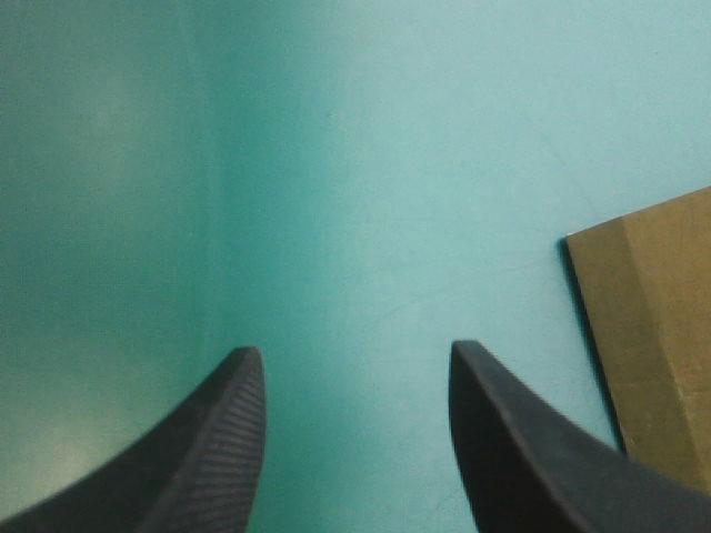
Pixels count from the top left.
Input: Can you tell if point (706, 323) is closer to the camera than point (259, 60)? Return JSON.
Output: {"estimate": true}
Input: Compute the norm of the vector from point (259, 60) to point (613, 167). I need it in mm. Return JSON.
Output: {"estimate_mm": 229}
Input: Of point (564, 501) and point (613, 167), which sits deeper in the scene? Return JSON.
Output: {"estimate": "point (613, 167)"}
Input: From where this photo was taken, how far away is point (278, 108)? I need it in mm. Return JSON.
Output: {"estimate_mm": 336}
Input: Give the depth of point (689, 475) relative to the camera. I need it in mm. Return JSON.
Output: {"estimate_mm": 261}
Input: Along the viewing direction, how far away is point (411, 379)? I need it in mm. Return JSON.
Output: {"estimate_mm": 299}
